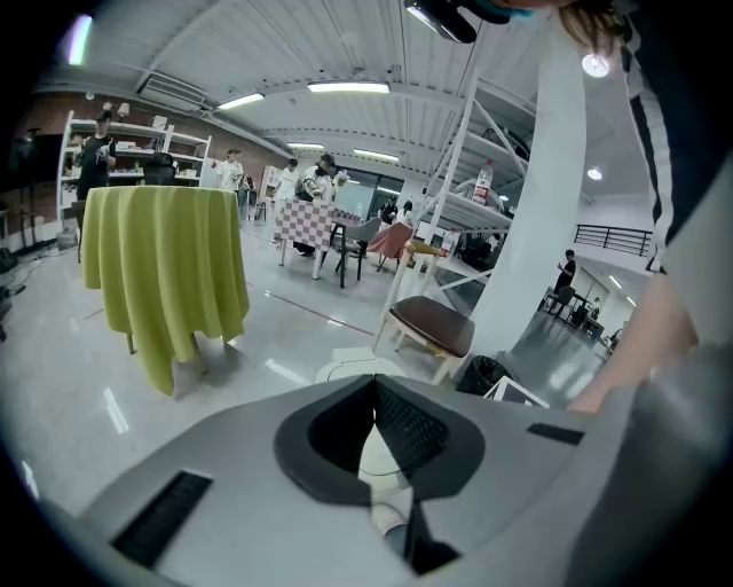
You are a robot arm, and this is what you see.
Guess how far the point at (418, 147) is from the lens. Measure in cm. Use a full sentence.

The distance between the lens and the point at (418, 147) is 327.5 cm.

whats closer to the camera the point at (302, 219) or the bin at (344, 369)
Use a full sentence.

Of the point at (302, 219) and the bin at (344, 369), nearest the camera position is the bin at (344, 369).

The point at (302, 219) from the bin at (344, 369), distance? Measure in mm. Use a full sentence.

A string stretched from the point at (302, 219) to the bin at (344, 369) would measure 1647 mm.

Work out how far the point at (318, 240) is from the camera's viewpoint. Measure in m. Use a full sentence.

Measured from the camera, the point at (318, 240) is 1.604 m away.

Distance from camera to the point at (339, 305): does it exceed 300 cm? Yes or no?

No

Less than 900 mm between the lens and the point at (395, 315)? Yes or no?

Yes

